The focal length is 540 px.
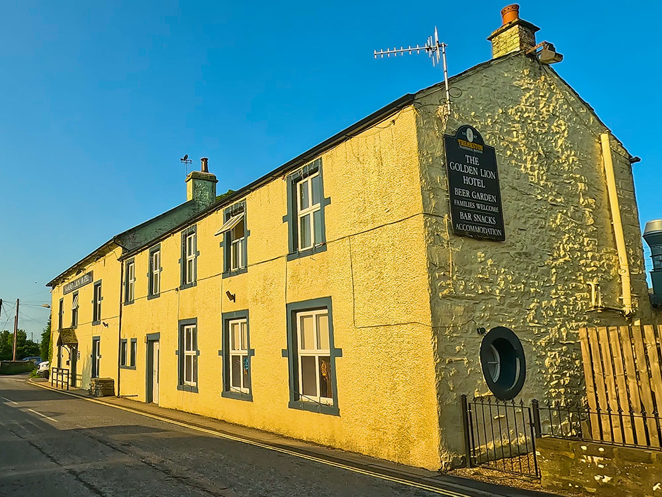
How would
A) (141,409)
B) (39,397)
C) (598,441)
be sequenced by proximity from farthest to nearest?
(39,397), (141,409), (598,441)

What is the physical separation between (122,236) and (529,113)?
19.1 m

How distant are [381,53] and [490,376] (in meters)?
5.93

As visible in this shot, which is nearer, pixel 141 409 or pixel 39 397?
pixel 141 409

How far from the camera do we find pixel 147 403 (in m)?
20.2

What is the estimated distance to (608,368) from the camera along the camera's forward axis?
306 inches

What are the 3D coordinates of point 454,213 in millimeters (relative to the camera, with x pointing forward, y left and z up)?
(9188, -2110, 605)

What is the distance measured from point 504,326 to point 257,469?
4.79m

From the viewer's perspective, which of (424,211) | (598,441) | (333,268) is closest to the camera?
(598,441)

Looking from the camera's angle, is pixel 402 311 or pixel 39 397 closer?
pixel 402 311

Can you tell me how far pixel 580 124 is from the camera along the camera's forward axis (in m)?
12.2

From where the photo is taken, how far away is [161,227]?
26469mm

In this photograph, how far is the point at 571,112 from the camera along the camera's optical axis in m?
12.0

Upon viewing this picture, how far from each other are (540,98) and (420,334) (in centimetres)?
618

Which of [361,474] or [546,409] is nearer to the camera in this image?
[361,474]

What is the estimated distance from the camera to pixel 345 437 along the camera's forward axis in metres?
10.0

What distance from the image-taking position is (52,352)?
121 ft

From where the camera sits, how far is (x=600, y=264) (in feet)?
37.7

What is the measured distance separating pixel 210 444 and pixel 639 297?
32.2 feet

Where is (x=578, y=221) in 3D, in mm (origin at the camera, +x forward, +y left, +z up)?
(11305, -5198, 564)

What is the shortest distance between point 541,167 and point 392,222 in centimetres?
380

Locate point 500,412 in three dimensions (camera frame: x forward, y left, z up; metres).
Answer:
(8.91, -2.80, -2.71)

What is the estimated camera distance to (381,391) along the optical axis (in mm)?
9234
